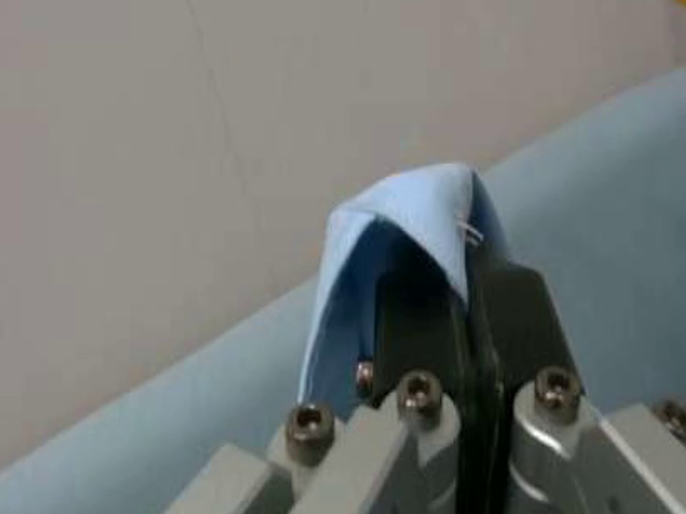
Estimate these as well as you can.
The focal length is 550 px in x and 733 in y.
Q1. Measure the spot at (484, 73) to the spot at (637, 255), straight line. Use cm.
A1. Roughly 26 cm

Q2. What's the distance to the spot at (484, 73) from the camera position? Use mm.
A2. Roughly 716 mm

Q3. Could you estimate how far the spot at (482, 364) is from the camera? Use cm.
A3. Roughly 10 cm

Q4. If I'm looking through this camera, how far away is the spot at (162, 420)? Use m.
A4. Roughly 0.53 m

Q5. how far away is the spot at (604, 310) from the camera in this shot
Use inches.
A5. Roughly 25 in

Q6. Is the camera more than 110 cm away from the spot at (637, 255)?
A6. No

